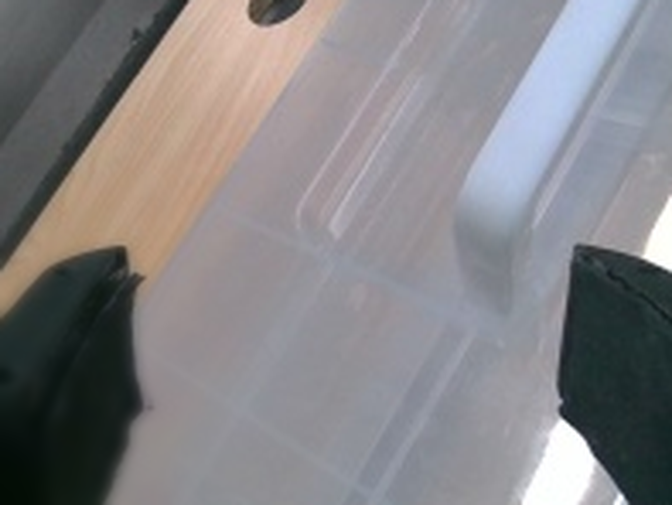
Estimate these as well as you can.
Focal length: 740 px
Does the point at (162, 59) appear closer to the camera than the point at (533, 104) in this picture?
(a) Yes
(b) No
b
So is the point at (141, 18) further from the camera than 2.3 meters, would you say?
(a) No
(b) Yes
a
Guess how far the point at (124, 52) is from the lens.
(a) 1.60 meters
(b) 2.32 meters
a
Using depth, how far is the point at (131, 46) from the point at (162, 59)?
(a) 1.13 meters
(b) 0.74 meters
a
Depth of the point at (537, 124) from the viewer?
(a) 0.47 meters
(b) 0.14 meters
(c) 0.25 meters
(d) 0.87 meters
b
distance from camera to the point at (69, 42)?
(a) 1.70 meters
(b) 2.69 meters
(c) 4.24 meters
a
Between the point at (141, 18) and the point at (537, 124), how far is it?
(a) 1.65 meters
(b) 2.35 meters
a
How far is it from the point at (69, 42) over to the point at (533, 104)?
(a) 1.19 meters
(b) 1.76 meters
b
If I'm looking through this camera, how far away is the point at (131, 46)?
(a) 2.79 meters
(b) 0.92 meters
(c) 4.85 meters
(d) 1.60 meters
d
